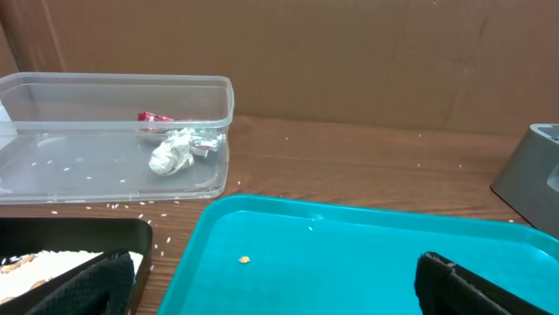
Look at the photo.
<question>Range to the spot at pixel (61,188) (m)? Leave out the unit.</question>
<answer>0.346</answer>
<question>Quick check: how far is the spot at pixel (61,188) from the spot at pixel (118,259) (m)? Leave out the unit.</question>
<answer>0.334</answer>
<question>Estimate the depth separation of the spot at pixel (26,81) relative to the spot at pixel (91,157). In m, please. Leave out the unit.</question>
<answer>0.097</answer>
